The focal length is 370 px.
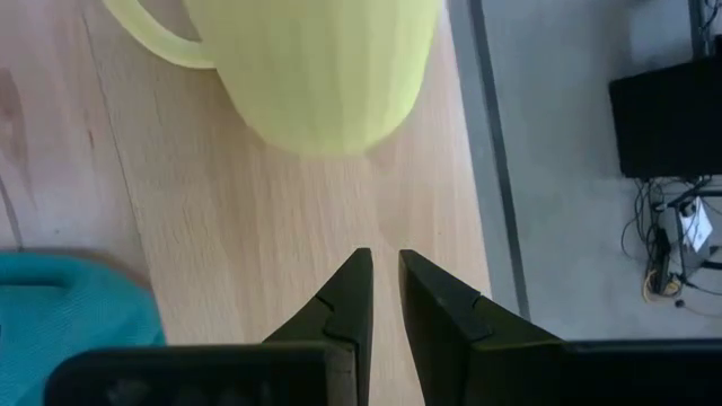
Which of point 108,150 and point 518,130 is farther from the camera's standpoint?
point 518,130

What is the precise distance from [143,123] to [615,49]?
269.0 cm

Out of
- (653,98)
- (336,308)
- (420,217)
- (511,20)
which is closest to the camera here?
(336,308)

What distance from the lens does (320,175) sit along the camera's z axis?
19.2 centimetres

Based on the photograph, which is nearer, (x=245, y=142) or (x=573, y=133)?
(x=245, y=142)

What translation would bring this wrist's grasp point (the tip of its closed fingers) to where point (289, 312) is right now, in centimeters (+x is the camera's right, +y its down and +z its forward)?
(-4.5, 3.7, 7.5)

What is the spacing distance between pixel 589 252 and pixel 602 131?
2.278ft

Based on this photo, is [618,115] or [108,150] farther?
[618,115]

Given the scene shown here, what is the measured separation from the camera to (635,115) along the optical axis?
198.9cm

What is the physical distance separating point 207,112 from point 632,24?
2878 millimetres

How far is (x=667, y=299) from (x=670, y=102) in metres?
1.409

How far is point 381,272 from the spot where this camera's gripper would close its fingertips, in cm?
10.4

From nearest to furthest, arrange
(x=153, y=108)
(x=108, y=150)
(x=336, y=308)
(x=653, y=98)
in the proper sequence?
(x=336, y=308) → (x=153, y=108) → (x=108, y=150) → (x=653, y=98)

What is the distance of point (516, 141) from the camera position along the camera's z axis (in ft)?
5.705

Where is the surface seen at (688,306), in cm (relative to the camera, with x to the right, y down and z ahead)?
(235.1, 74.7, 258.8)

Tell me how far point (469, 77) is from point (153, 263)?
1.655 m

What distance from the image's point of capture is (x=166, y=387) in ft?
0.116

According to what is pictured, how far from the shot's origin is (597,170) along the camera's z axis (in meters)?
2.061

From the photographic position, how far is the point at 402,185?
0.714 ft

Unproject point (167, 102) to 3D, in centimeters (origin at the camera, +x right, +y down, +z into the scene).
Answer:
(-8.2, -4.3, 15.7)

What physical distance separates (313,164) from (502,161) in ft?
5.456

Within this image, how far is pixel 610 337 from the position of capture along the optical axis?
6.998 ft

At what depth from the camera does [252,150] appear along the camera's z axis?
0.175m

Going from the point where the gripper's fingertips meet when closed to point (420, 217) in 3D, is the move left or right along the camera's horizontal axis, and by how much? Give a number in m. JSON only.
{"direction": "right", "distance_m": 0.027}

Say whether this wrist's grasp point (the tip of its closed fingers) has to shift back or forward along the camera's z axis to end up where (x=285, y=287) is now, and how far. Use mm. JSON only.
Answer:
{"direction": "forward", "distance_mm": 74}

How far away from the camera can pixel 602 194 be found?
208.6 cm

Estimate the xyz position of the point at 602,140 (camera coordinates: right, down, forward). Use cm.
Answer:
(139.8, -35.0, 208.2)
